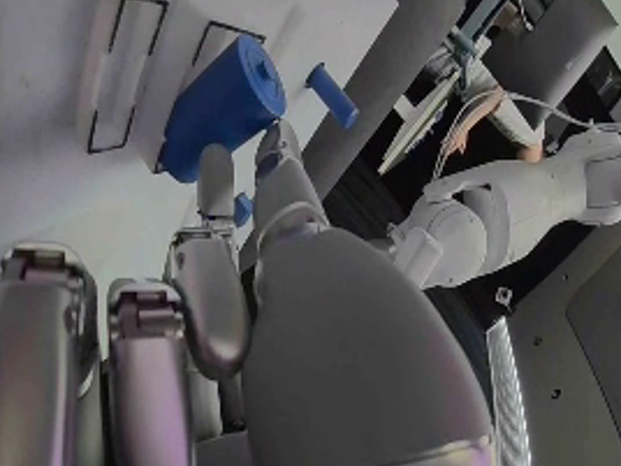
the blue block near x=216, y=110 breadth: 3.0 cm
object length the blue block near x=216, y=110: 6.6 cm
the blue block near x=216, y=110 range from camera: 12.0 cm
